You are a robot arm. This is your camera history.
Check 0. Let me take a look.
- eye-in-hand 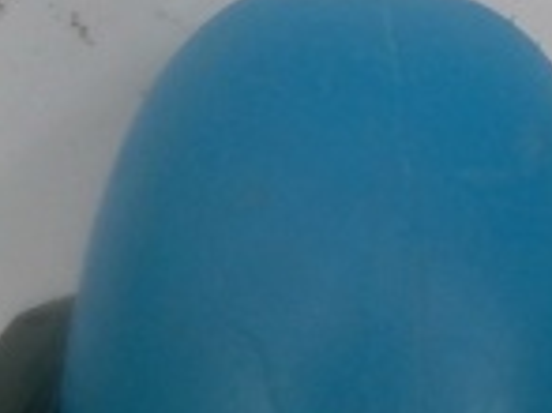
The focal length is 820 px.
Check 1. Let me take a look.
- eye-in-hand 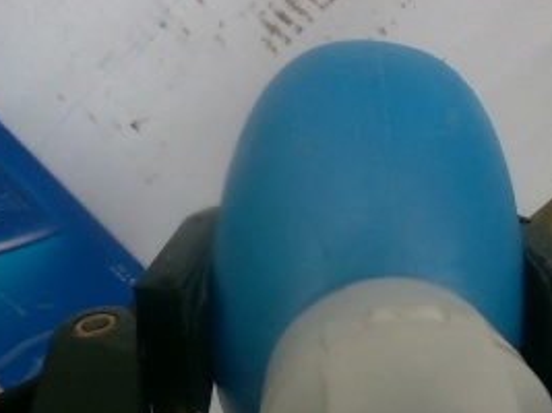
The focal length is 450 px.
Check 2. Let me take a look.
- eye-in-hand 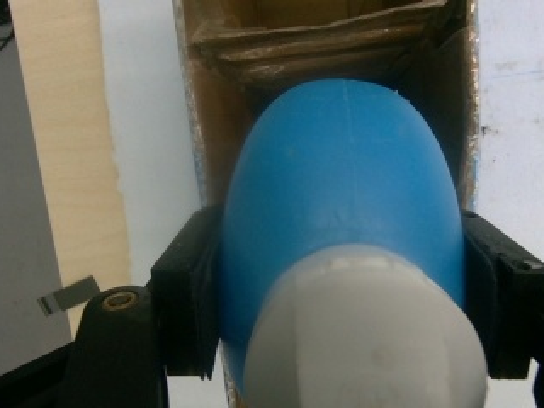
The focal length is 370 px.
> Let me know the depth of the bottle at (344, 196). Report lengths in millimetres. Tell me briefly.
About 75mm from the camera.
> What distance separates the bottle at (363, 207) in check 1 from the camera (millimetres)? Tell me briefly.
Close to 77mm.
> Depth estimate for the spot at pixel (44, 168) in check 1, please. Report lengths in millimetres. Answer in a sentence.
The spot at pixel (44, 168) in check 1 sits about 354mm away.
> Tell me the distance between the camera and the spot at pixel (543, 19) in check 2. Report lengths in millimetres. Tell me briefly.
265mm from the camera.
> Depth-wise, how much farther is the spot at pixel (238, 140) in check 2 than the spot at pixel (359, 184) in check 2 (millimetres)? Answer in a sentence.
The spot at pixel (238, 140) in check 2 is farther by 109mm.
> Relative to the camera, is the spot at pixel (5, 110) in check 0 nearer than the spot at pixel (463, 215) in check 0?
no
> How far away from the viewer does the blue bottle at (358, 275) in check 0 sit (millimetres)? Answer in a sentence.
I'd say 76mm.
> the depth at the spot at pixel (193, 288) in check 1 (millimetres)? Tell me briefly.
Maybe 82mm.
